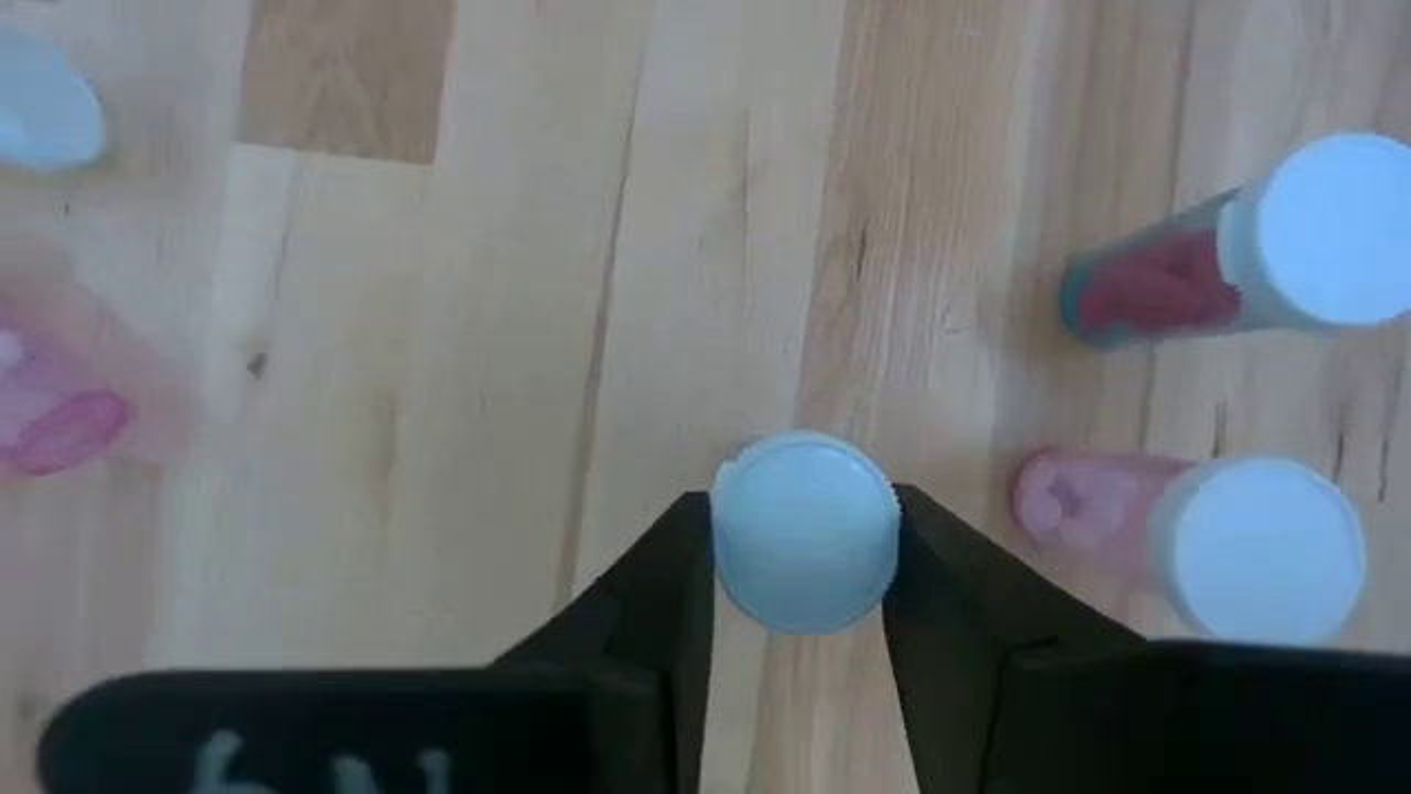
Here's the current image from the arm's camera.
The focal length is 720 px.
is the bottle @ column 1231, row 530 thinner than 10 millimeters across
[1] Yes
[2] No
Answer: 2
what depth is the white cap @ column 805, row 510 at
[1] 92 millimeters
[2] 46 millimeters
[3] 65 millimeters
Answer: 1
